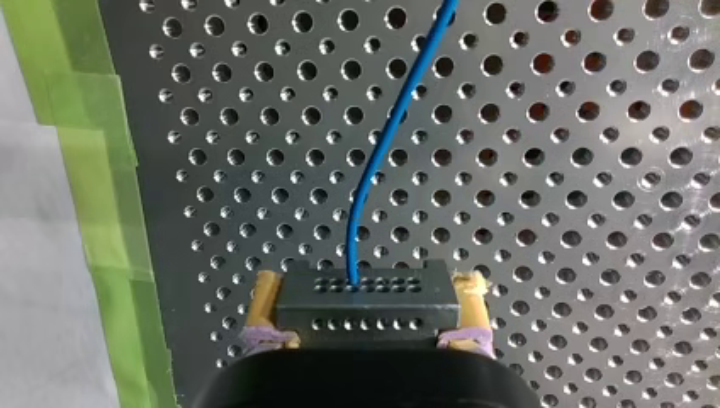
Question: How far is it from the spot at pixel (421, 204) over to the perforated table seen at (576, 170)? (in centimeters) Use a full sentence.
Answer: The spot at pixel (421, 204) and the perforated table seen at (576, 170) are 6.9 cm apart.

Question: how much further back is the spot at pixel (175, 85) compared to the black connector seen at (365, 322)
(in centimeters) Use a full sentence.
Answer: Along the optical axis, the spot at pixel (175, 85) is offset behind the black connector seen at (365, 322) by 13.3 cm.

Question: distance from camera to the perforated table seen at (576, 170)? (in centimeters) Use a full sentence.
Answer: In camera coordinates, the perforated table seen at (576, 170) has a depth of 22.1 cm.

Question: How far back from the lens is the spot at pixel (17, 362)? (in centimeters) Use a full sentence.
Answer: The spot at pixel (17, 362) has a depth from the camera of 33.6 cm.

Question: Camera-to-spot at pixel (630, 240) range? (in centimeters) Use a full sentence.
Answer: The spot at pixel (630, 240) lies at roughly 23.4 cm from the camera.

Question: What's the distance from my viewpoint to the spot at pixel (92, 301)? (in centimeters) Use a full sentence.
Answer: Relative to the camera, the spot at pixel (92, 301) sits at a depth of 29.7 cm.

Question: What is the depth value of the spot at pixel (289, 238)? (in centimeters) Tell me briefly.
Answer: The spot at pixel (289, 238) sits 26.0 cm from the camera.

